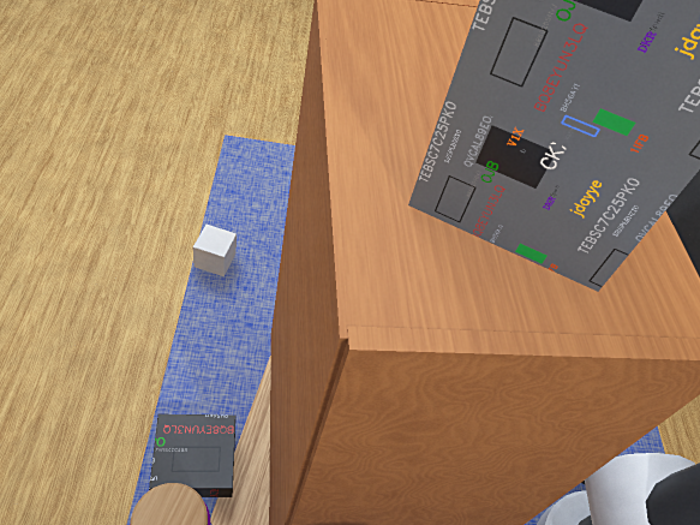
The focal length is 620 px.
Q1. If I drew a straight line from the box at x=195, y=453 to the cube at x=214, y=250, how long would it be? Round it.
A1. roughly 10 in

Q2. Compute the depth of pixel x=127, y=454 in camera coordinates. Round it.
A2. roughly 49 in

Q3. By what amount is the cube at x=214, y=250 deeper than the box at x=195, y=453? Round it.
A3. roughly 6 in

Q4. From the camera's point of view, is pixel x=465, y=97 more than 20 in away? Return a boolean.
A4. false

